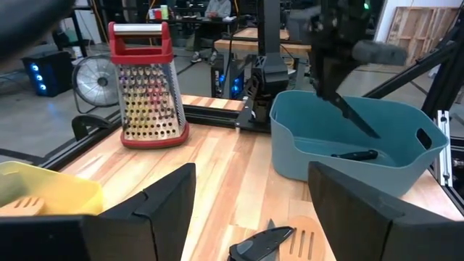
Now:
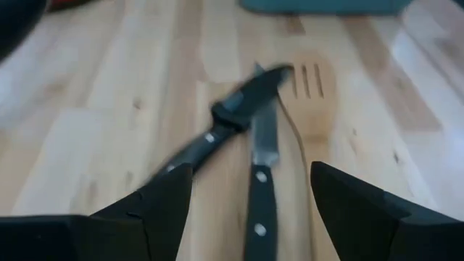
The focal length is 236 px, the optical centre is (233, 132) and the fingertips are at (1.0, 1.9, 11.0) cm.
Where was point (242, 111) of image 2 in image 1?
[248, 256]
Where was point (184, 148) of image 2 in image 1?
out of view
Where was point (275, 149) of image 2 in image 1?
out of view
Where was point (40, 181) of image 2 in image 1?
out of view
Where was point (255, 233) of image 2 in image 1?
out of view
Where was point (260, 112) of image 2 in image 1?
[261, 260]
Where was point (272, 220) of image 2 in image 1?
out of view
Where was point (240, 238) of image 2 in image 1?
out of view
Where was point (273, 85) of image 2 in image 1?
[277, 239]
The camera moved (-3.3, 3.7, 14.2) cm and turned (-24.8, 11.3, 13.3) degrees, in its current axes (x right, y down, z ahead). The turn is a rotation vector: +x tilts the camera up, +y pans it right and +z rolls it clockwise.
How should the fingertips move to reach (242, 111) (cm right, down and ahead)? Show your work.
Match in image 1: (248, 256)
Lens distortion: small
With the camera's turn undone = (248, 256) rotated by (24.8, -11.3, -13.3) degrees = (216, 144)
Shift in y = 144 - 111 = 33 px
Pixels from centre = 144 - 132 = 12 px
Depth = (focal length * move down - pixels from centre * move ahead) / shift = (236 * 3.7 - 12 * 14.2) / 33 = (873.2 - 170.4) / 33 = 702.8 / 33 = 21.3 cm
Right of the camera = (x - centre x) * depth / focal length = (242 - 233) * 21.3 / 236 = 0.8 cm
Down from the camera = (y - centre y) * depth / focal length = (111 - 132) * 21.3 / 236 = -1.9 cm
From the fingertips = (right, down, depth) - fingertips = (0.8, -1.9, 21.3) - (1.0, 1.9, 11.0) = (-0.2, -3.8, 10.3) cm
Would closing now pinch that exact spot? no
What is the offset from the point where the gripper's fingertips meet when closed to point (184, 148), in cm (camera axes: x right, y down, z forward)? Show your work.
Match in image 1: out of view, so can't triangulate
Depth by eye ≈ 19.2 cm
Right of the camera = (x - centre x) * depth / focal length = (184 - 233) * 19.2 / 236 = -4.0 cm
Down from the camera = (y - centre y) * depth / focal length = (148 - 132) * 19.2 / 236 = 1.3 cm
From the fingertips = (right, down, depth) - fingertips = (-4.0, 1.3, 19.2) - (1.0, 1.9, 11.0) = (-5.0, -0.6, 8.2) cm
Would closing now pinch that exact spot? no
